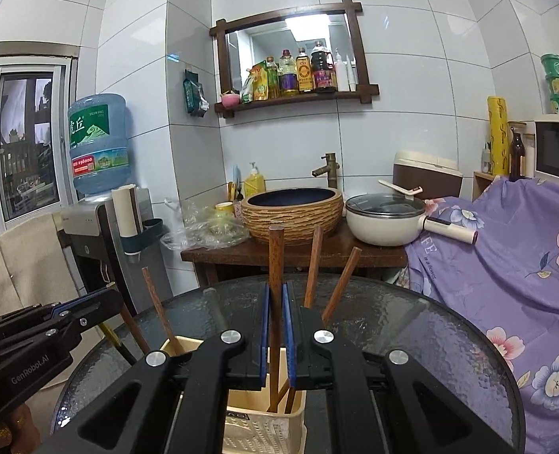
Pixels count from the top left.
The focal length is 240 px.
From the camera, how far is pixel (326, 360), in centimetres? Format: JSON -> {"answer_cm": 7.2}
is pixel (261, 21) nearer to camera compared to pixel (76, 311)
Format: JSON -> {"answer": false}
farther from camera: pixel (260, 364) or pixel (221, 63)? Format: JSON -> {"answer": "pixel (221, 63)"}
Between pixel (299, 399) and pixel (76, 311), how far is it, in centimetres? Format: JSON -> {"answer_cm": 17.1}
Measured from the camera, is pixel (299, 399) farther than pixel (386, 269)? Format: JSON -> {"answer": false}
